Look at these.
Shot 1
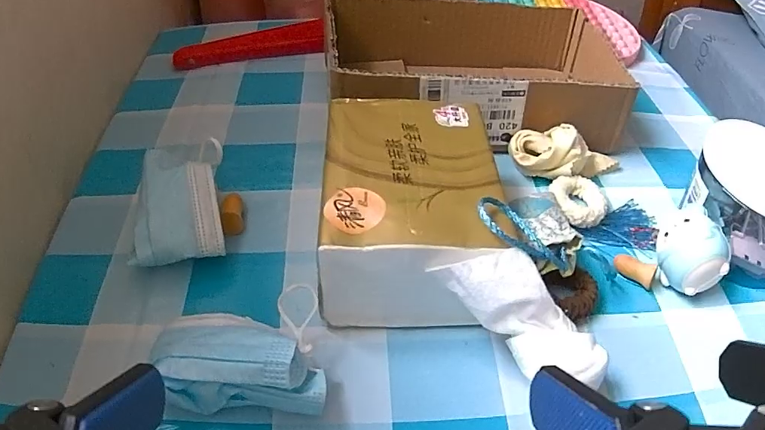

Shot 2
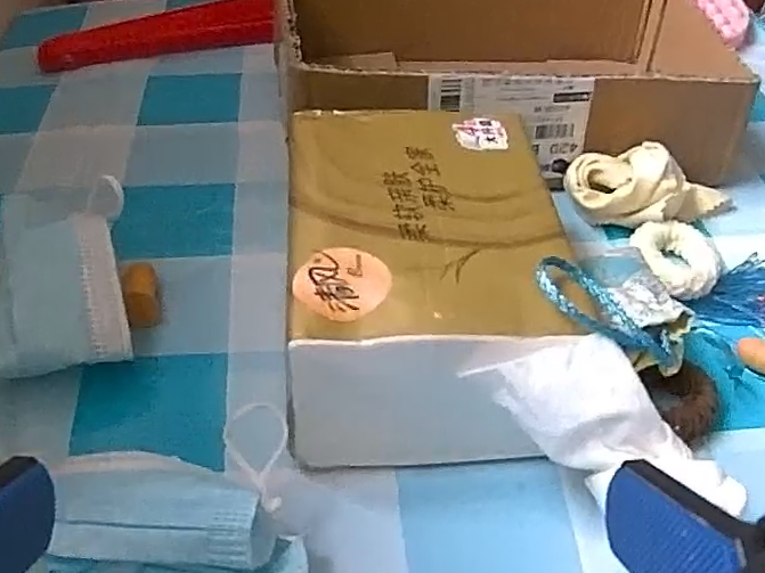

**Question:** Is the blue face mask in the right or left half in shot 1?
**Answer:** left

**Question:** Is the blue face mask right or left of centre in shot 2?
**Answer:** left

